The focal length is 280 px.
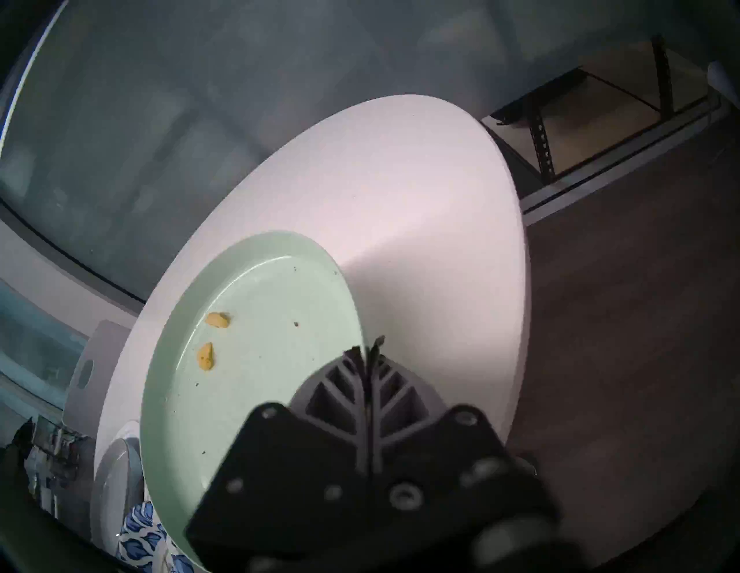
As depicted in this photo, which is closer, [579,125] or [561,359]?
[561,359]

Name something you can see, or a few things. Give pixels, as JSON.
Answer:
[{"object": "pale-green plate", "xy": [249, 360]}]

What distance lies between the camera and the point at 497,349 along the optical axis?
5.40 inches

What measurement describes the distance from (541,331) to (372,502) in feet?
2.987

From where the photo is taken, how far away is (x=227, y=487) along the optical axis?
50 mm

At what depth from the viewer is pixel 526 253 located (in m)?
0.158

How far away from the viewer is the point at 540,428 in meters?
0.660

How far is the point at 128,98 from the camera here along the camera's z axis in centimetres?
62.8

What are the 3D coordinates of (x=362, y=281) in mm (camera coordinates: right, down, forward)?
(-2, 0, 228)

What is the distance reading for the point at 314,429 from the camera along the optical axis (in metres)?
0.071

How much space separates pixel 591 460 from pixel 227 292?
840mm

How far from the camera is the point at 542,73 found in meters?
0.684

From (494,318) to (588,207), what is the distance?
1.055m

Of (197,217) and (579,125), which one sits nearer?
(197,217)

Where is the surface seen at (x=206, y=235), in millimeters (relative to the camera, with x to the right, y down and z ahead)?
(-392, -112, 663)

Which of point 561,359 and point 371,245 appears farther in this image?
point 561,359

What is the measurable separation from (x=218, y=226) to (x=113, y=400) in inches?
17.59

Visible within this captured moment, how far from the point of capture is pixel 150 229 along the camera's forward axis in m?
0.946
